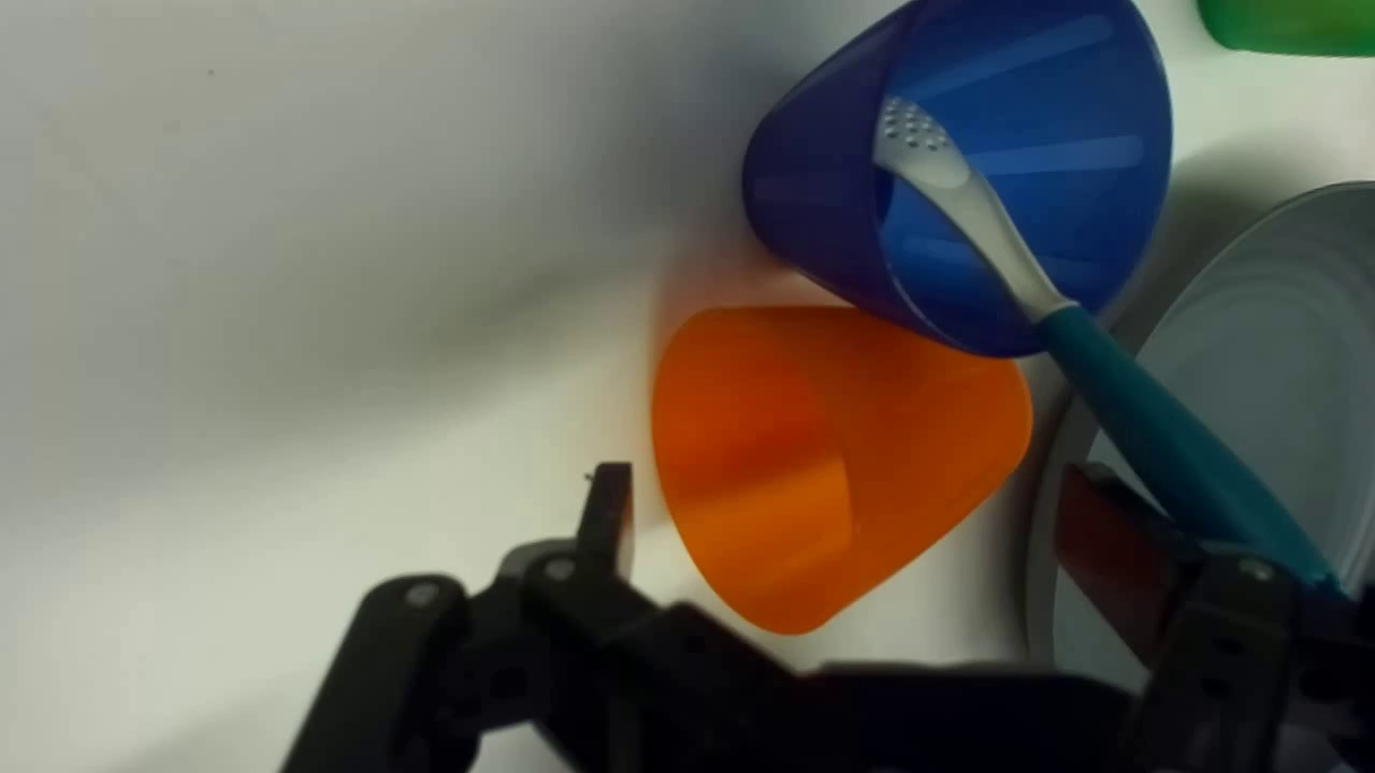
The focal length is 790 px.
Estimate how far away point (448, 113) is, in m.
0.185
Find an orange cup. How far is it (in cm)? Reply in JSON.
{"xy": [842, 431], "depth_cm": 16.5}
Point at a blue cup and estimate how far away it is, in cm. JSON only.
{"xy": [1033, 76], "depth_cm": 18.1}
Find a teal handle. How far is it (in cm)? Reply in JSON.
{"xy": [1210, 492], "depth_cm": 12.5}
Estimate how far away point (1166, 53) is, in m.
0.268
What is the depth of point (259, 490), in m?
0.186
